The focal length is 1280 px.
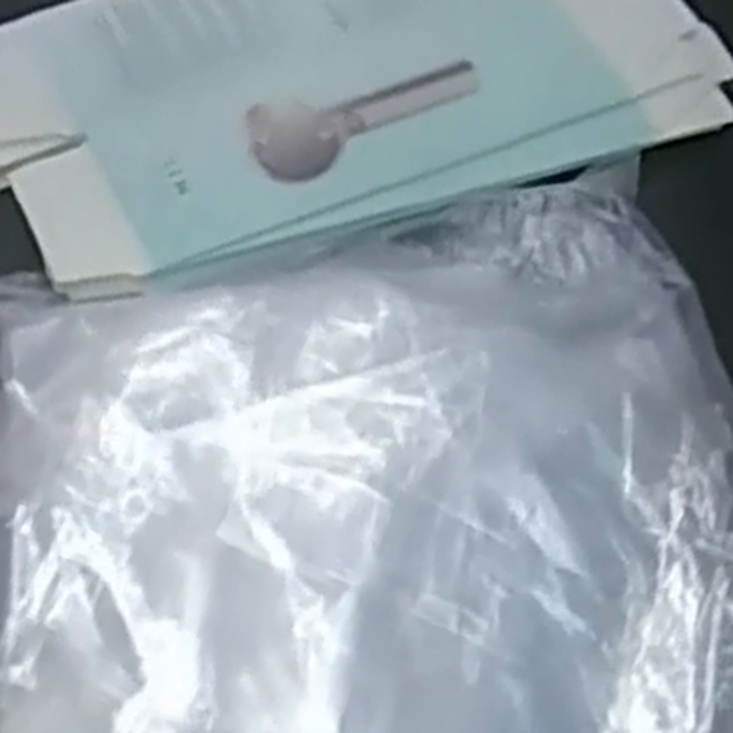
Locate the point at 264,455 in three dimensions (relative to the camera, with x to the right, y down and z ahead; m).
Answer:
(-0.026, 0.023, 0.327)

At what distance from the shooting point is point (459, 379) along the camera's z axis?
0.345 metres

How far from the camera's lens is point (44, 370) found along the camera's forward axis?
34.8 centimetres

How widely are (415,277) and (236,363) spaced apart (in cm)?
6.4

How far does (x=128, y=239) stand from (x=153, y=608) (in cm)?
12.2

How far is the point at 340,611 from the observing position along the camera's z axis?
0.310 metres

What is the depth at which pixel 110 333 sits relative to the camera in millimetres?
357

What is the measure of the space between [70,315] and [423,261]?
104 mm

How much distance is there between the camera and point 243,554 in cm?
31.5

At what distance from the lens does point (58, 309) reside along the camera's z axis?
0.361 meters

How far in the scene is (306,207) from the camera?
1.288 feet

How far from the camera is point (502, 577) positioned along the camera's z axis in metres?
0.325

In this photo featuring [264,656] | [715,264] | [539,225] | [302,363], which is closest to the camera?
[264,656]

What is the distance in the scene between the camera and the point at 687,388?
0.362 metres

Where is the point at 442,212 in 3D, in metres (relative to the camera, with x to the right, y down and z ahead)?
(0.022, -0.046, 0.394)

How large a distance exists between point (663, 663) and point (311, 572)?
3.51 inches

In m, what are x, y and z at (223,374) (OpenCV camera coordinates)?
(-0.038, 0.002, 0.342)

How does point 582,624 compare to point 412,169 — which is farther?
point 412,169

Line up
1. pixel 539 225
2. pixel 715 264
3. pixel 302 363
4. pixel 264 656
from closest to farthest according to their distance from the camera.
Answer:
pixel 264 656
pixel 302 363
pixel 539 225
pixel 715 264

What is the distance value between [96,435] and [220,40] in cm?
16.0

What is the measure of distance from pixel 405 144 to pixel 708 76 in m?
0.102

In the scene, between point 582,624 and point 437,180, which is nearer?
point 582,624

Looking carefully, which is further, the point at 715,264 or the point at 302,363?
the point at 715,264
